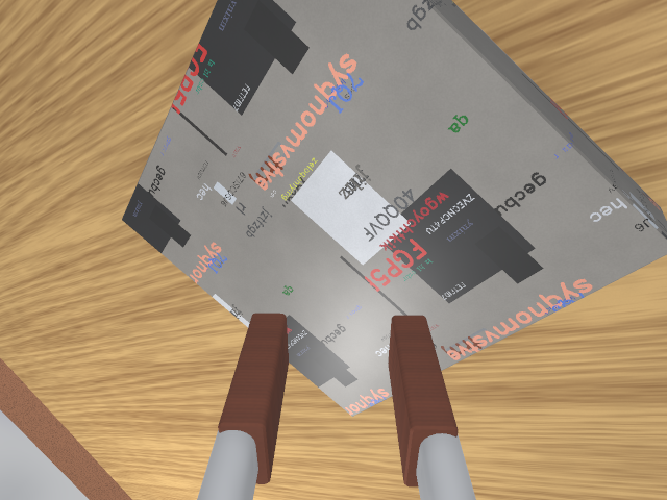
Distance of the box at x=380, y=185 from the lens (cm)? Answer in a sentence.
It's roughly 20.4 cm from the lens.

Point x=60, y=280 farther than point x=148, y=32 by (cm)? Tell me briefly.
Around 18.1 cm, I think.

Depth estimate for point x=67, y=186, please. (Unit: cm) Answer in a sentence.
I'd estimate 35.1 cm.

Give me the range from the camera to point x=3, y=186. (Unit: cm) Tell me briefly.
Around 38.4 cm.

Which is the far one, point x=617, y=192 or point x=666, y=358? Answer in a sentence.
That's point x=666, y=358.

Point x=372, y=158 is how far from the box at x=380, y=185 (cm)? Tell me briefly.
About 1.3 cm.

